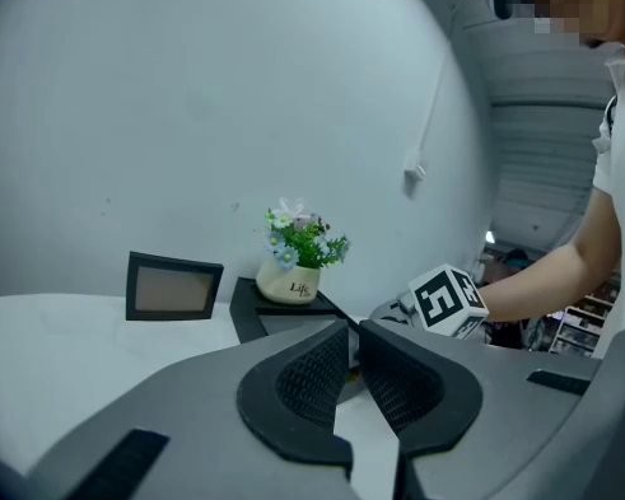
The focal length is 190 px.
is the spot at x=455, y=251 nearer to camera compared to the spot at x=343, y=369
No
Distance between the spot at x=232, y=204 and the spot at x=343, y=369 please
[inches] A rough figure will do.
15 inches
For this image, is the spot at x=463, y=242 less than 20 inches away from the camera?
No
